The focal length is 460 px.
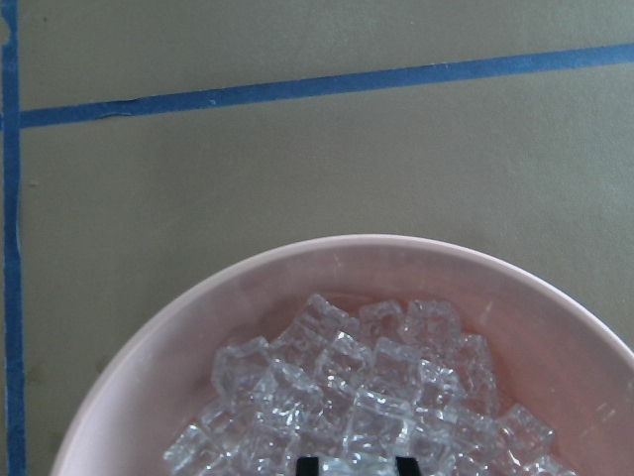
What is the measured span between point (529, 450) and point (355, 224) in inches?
5.09

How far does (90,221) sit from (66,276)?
0.032 metres

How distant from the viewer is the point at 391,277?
0.562 feet

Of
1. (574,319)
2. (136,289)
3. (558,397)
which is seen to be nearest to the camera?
(574,319)

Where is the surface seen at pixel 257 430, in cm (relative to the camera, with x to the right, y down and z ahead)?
(-2.5, 8.1, 19.0)

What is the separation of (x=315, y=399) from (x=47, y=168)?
19.3 cm

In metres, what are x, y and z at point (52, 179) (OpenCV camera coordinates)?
(-0.146, -0.031, 0.252)

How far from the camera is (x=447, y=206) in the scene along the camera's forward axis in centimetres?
24.3

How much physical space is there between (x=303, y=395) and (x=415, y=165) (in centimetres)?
13.2

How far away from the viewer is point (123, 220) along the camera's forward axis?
9.78 inches

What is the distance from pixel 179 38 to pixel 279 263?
177 mm

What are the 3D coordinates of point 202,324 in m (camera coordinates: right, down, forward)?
(-0.041, 0.032, 0.164)

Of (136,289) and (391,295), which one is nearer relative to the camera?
(391,295)

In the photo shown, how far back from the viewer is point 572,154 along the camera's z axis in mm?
243

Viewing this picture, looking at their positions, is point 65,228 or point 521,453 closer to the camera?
point 521,453

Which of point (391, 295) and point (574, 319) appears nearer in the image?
point (574, 319)

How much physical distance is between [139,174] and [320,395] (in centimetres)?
15.3

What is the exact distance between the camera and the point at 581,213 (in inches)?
9.45

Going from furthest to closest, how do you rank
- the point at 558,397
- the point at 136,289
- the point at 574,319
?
1. the point at 136,289
2. the point at 558,397
3. the point at 574,319

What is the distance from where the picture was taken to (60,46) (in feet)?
0.854

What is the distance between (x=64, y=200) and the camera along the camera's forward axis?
0.250m

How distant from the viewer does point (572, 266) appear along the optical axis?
0.237m

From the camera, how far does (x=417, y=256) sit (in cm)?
14.8
